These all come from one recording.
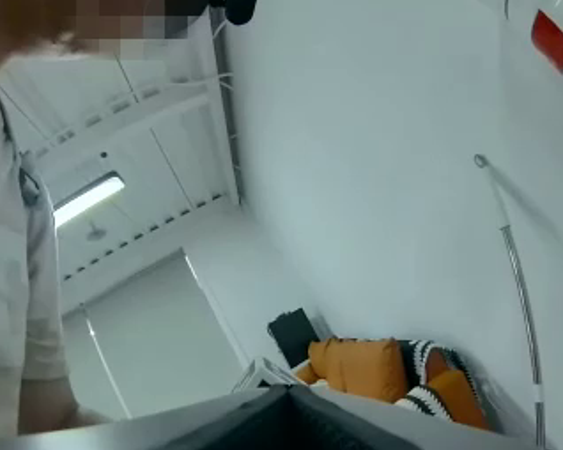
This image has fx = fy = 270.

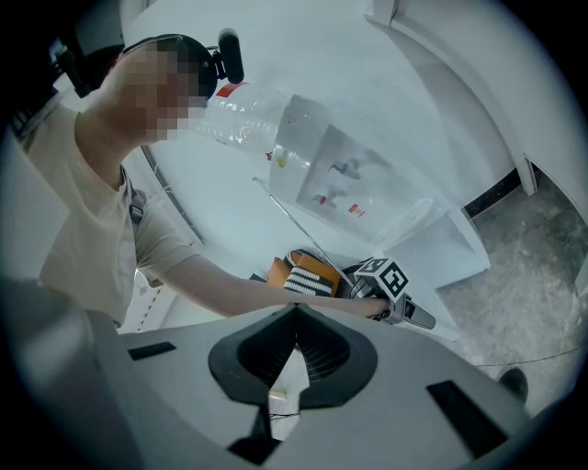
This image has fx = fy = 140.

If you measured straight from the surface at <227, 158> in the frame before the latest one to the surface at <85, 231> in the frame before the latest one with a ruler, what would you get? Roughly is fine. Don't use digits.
one hundred eighty-three centimetres
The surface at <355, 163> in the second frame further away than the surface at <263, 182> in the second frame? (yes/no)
no
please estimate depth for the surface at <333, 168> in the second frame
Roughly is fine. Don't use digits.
thirty centimetres
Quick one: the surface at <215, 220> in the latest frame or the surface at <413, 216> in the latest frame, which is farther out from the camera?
the surface at <215, 220> in the latest frame
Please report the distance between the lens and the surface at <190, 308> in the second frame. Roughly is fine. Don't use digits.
two hundred seventy-five centimetres
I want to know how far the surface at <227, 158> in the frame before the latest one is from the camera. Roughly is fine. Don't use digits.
two hundred seventy-eight centimetres
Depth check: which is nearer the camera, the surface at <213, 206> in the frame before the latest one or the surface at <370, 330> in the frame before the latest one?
the surface at <370, 330> in the frame before the latest one
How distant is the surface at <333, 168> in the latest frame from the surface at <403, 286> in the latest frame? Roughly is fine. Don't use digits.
twenty-nine centimetres
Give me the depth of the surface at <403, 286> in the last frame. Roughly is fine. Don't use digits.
twenty-one centimetres
